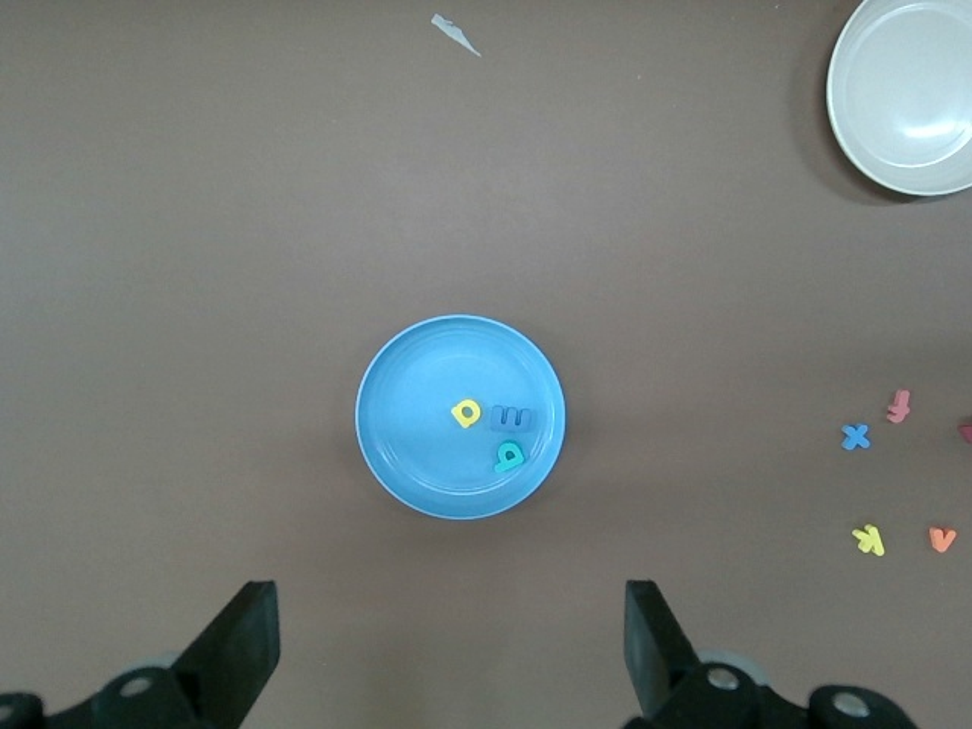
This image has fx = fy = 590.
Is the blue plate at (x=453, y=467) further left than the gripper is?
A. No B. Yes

B

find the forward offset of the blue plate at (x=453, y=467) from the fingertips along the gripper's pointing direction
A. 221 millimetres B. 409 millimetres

B

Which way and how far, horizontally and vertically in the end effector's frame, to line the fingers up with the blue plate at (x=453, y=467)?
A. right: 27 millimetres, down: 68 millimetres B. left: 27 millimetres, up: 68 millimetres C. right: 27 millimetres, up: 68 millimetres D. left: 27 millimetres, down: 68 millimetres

D

